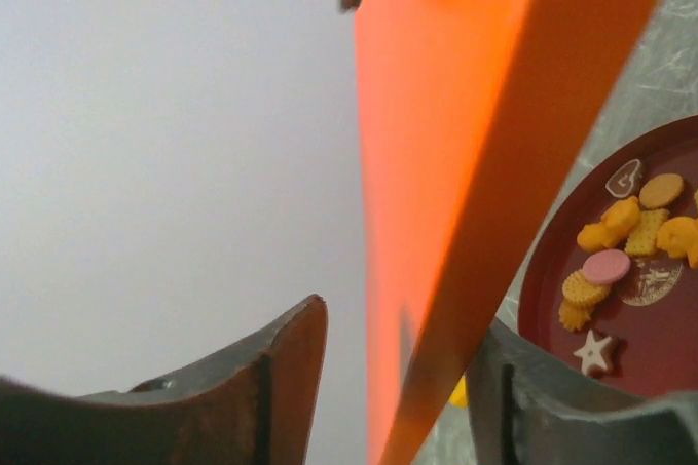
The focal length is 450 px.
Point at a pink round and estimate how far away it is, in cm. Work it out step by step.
Pixel: (605, 267)
Edge pixels: (585, 278), (627, 256)
Apparent size = sqrt((627 - 585)^2 + (278 - 256)^2) = 47 px
True size: about 4.4 cm
Distance from the camera = focal length * true size / apparent size = 450 * 4.4 / 47 = 42.1 cm
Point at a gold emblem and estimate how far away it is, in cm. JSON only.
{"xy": [650, 279], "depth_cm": 39.6}
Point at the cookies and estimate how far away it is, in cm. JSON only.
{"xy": [686, 236], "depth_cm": 36.0}
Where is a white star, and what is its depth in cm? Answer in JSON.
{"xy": [594, 352], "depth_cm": 40.1}
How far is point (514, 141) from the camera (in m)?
0.058
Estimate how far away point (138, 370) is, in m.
0.624
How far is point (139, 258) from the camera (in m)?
0.586
